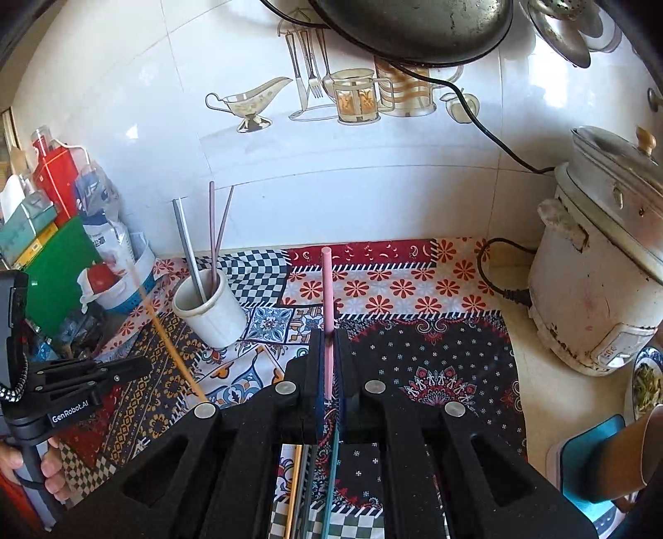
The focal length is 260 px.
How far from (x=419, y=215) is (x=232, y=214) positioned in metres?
0.313

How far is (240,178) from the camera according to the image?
37.2cm

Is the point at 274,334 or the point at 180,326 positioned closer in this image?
the point at 274,334

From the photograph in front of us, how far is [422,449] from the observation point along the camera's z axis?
0.163 feet

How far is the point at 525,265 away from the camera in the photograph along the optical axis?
340mm

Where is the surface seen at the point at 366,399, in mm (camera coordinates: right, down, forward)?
(13, 40, 74)

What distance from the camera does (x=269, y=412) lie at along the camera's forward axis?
67 millimetres

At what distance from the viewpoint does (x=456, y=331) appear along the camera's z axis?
0.309 metres

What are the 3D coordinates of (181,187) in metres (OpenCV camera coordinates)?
(-0.259, -0.157, 0.395)

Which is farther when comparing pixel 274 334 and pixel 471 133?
pixel 274 334

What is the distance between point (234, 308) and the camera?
13.91 inches

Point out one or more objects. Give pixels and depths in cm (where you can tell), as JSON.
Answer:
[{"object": "white cup", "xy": [207, 308], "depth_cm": 30.4}, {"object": "pink chopstick", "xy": [327, 285]}, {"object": "white rice cooker", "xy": [601, 281]}]

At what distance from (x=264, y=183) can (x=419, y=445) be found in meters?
0.389

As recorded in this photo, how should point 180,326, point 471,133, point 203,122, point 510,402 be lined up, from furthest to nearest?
point 180,326, point 203,122, point 471,133, point 510,402

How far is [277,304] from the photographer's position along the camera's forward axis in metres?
0.409

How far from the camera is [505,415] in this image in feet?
0.684

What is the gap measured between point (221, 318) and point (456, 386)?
12.48 inches

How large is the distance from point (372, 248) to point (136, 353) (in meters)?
0.478
